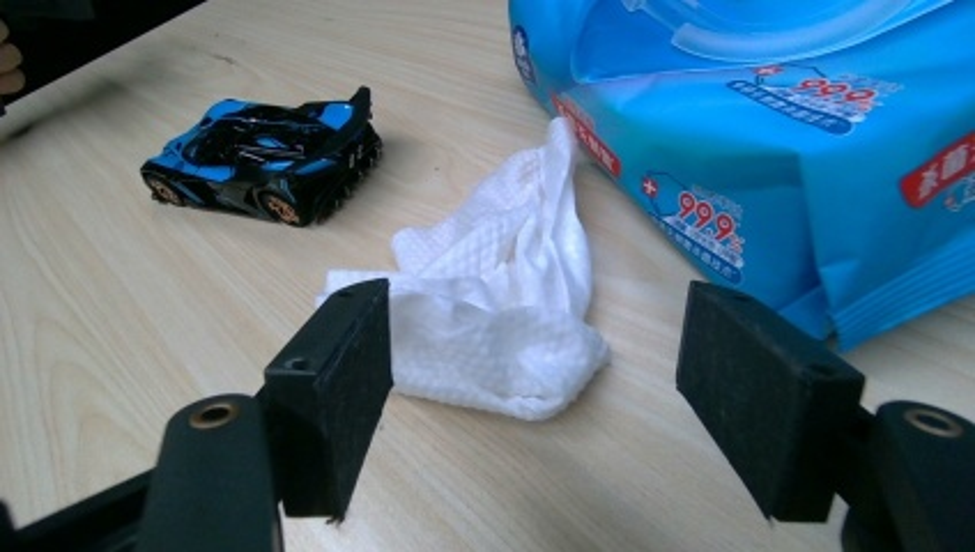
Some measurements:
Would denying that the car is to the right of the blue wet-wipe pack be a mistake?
No
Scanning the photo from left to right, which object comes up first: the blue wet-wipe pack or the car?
The car
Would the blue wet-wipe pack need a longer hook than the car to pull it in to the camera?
No
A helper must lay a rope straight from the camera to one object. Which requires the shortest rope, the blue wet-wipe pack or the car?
The blue wet-wipe pack
